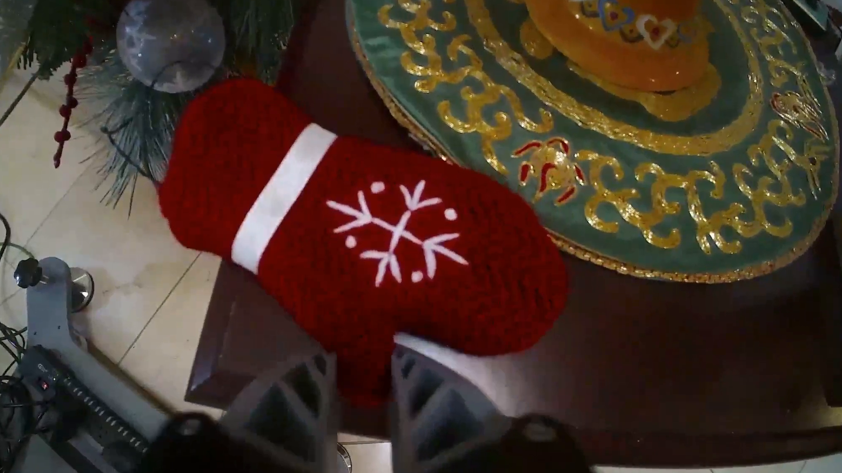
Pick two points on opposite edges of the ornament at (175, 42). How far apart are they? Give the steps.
Actual size ≈ 7.4 cm
Endpoints: (125, 6), (214, 71)
Size in pixels = √((214 − 125)² + (71 − 6)²) = 110 px
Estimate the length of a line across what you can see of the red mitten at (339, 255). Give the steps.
Actual size ≈ 12.6 cm
Endpoints: (163, 182), (539, 338)
Size in pixels = √((539 − 163)² + (338 − 182)²) = 407 px
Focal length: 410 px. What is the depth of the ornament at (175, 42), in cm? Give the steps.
Distance = focal length × actual size / size in pixels = 410 × 7.4 / 110 = 27.6 cm
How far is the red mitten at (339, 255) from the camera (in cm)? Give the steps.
Distance = focal length × actual size / size in pixels = 410 × 12.6 / 407 = 12.7 cm
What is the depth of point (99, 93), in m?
0.298
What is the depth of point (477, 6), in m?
0.167
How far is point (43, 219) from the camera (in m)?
0.907
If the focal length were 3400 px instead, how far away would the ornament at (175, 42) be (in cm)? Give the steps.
Distance = focal length × actual size / size in pixels = 3400 × 7.4 / 110 = 228.7 cm
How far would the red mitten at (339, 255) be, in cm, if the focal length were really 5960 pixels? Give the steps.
Distance = focal length × actual size / size in pixels = 5960 × 12.6 / 407 = 184.5 cm
